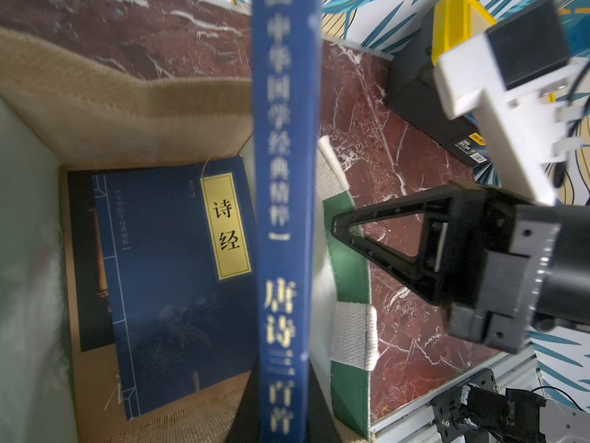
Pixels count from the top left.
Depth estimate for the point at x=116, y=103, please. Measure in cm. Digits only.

13.8

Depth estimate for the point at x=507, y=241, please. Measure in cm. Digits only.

11.4

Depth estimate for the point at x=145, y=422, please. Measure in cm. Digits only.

18.7

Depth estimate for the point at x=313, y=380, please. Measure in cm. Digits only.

7.7

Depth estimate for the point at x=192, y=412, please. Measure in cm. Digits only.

19.5

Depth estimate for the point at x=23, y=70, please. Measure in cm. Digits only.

11.3

